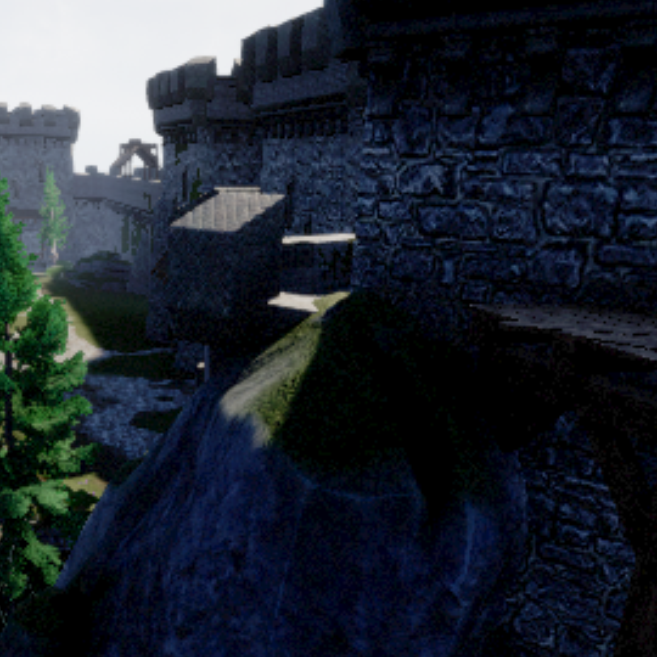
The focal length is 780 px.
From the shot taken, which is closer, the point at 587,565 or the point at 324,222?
the point at 587,565

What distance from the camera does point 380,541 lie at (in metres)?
7.60

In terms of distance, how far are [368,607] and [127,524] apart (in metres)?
5.11

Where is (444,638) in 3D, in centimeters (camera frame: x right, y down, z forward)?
(114, 309, 749)

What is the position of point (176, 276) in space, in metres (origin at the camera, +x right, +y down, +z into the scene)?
(-2.42, -0.75, 12.30)

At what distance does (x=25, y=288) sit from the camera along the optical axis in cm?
1664

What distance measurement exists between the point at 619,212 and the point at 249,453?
4803 millimetres

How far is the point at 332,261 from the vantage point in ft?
57.6

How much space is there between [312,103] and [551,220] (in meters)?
22.6

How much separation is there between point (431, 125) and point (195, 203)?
596cm

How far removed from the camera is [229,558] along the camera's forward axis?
8.18 m

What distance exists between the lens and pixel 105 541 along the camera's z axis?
11539 millimetres

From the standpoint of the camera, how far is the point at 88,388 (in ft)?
138

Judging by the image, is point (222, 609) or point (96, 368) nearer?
point (222, 609)

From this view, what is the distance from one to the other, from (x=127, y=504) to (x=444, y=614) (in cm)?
595

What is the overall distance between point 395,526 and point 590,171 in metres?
4.57

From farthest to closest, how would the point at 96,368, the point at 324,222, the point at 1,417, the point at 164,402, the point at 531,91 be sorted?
the point at 96,368 > the point at 164,402 > the point at 324,222 > the point at 1,417 > the point at 531,91

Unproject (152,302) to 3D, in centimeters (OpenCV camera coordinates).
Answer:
(-1265, -156, 5511)

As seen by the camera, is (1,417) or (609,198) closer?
(609,198)

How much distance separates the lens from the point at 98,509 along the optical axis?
12.8 m

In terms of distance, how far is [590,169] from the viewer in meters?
9.43

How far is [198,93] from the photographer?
45.0m

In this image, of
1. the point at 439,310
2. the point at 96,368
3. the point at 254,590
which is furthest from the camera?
the point at 96,368
